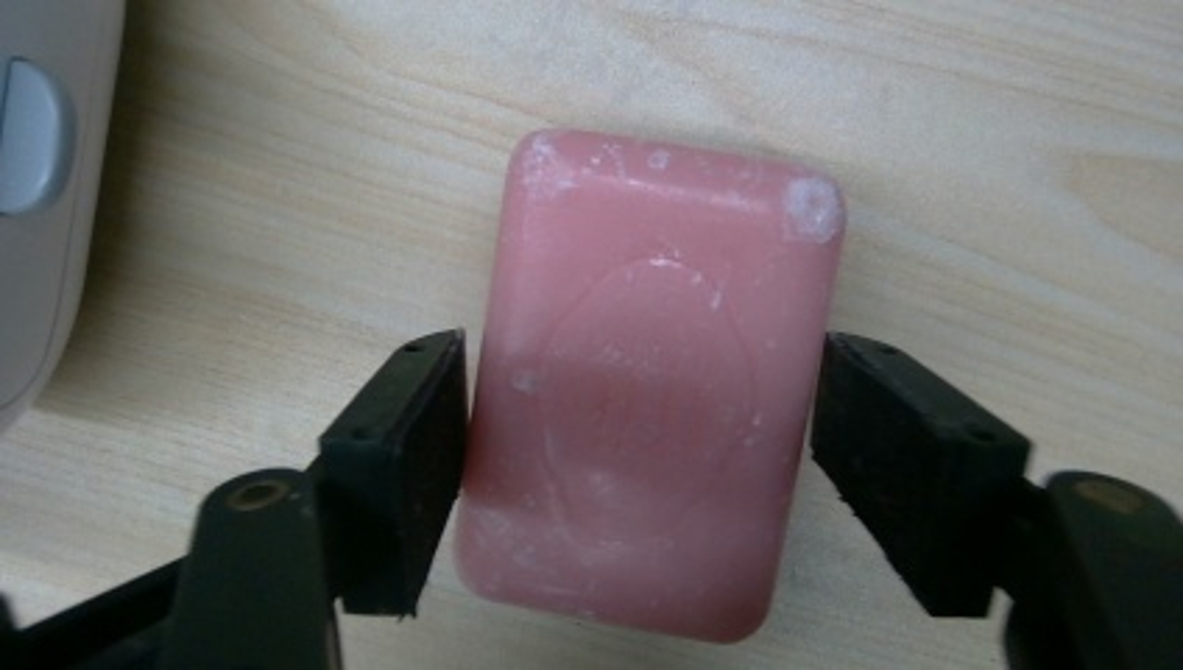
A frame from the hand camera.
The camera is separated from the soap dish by 0.09 meters.
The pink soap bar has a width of 0.05 meters.
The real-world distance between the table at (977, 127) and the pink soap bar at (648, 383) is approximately 0.09 meters.
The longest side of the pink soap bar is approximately 0.07 meters.
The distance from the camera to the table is 0.11 meters.
